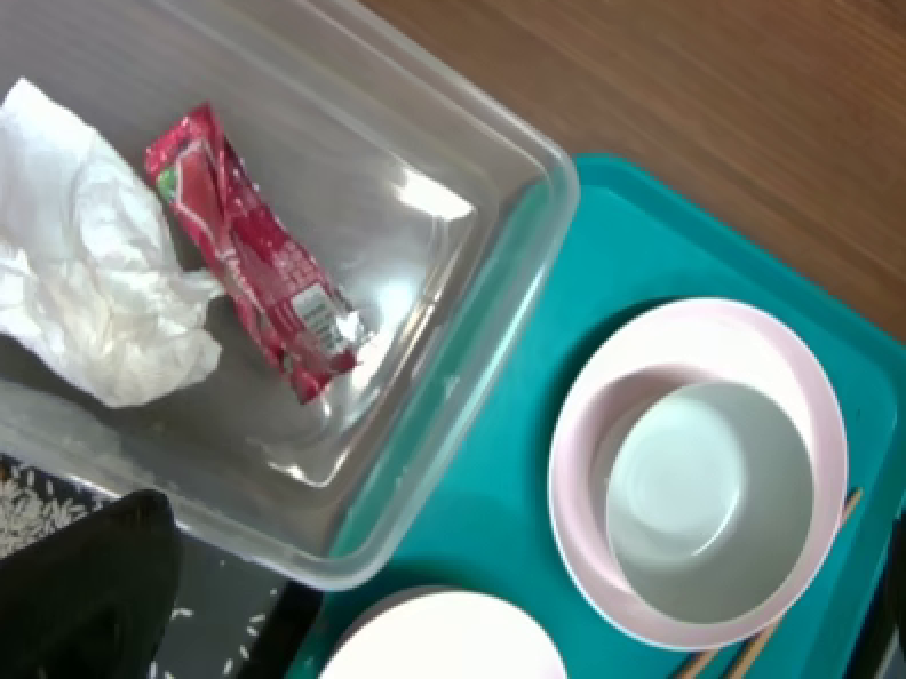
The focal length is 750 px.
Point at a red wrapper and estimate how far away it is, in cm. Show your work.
Pixel: (298, 316)
Endpoints: (167, 135), (340, 374)
Apparent size = √((340 - 167)² + (374 - 135)²) = 295 px
Real size ≈ 12.9 cm
Distance from the camera = focal length · real size / apparent size = 750 · 12.9 / 295 = 32.8 cm
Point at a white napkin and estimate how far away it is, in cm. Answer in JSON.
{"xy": [44, 257], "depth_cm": 28.4}
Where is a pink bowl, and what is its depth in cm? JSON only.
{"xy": [701, 339], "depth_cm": 41.7}
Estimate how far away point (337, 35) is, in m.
0.28
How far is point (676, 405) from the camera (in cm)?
40.8
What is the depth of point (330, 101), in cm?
36.2
